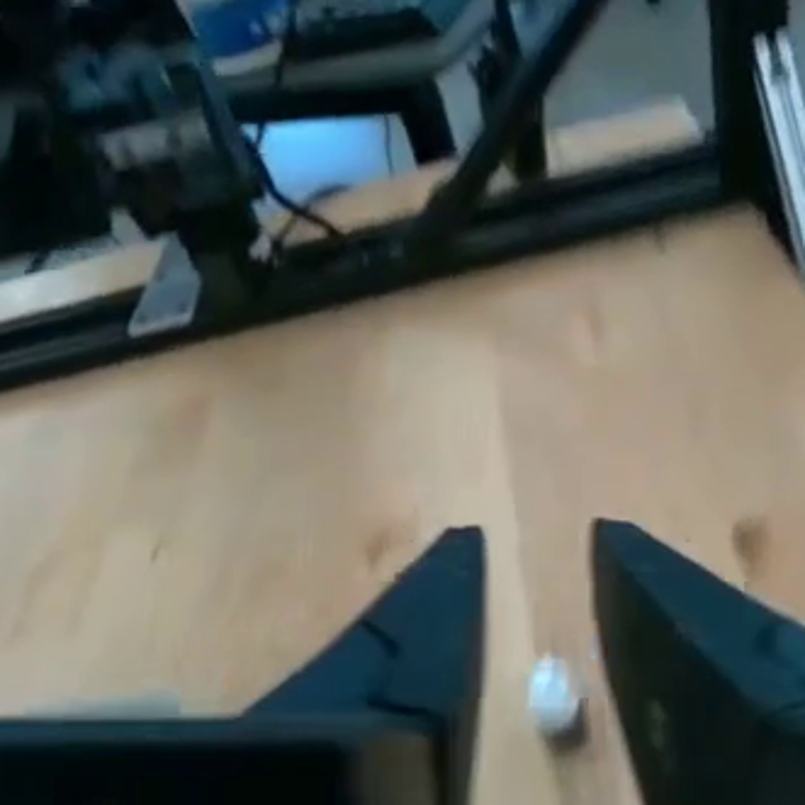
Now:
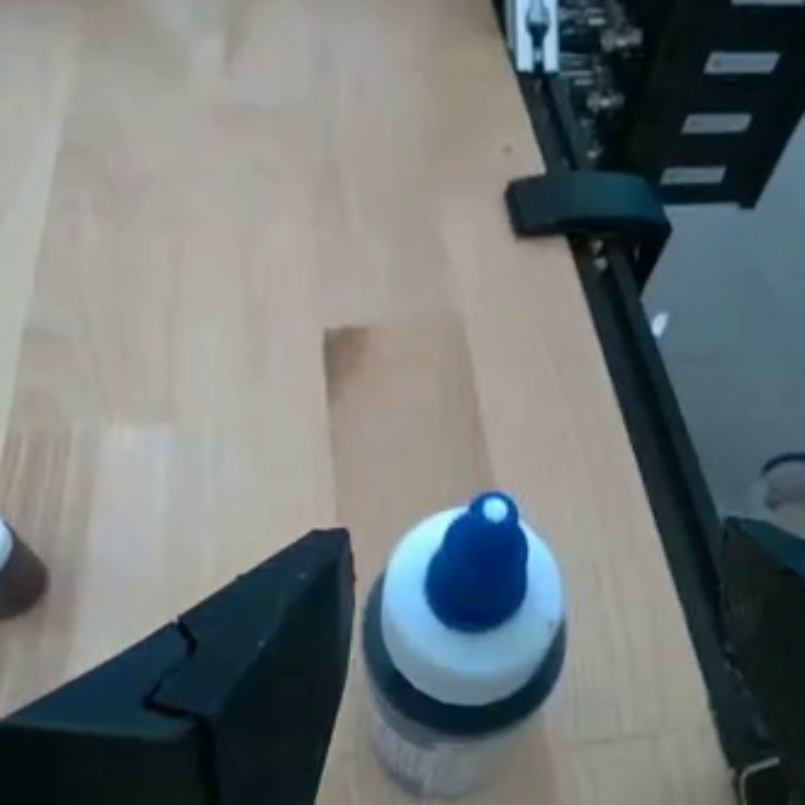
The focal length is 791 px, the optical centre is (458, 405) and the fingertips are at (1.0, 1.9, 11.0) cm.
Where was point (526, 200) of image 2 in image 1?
out of view
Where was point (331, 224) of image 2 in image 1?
[712, 448]
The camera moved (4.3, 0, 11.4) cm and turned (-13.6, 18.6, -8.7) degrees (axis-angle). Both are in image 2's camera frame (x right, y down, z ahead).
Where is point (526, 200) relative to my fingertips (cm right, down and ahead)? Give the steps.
Match in image 1: out of view, so can't triangulate
Estimated depth: about 28.9 cm
Right of the camera = (x - centre x) * depth / focal length = (526 - 458) * 28.9 / 791 = 2.5 cm
Down from the camera = (y - centre y) * depth / focal length = (200 - 405) * 28.9 / 791 = -7.5 cm
From the fingertips = (right, down, depth) - fingertips = (2.5, -7.5, 28.9) - (1.0, 1.9, 11.0) = (1.5, -9.4, 17.9) cm
Is that point where the fingertips would close? no
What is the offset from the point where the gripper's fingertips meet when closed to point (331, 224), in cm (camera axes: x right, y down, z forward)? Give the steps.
Match in image 1: (712, 448)
Lens distortion: small
Without the rotation = (712, 448) rotated by (13.6, -18.6, 8.7) degrees = (453, 278)
Parallax in x = 453 - 331 = 122 px
Pixels from centre = 453 - 458 = -5 px
Depth = (focal length * move right - pixels from centre * move ahead) / parallax = (791 * 4.3 - (-5) * 11.4) / 122 = (3401.3 - (-57)) / 122 = 3458.3 / 122 = 28.3 cm
Right of the camera = (x - centre x) * depth / focal length = (331 - 458) * 28.3 / 791 = -4.5 cm
Down from the camera = (y - centre y) * depth / focal length = (224 - 405) * 28.3 / 791 = -6.5 cm
From the fingertips = (right, down, depth) - fingertips = (-4.5, -6.5, 28.3) - (1.0, 1.9, 11.0) = (-5.5, -8.4, 17.3) cm
Is that point where the fingertips would close? no
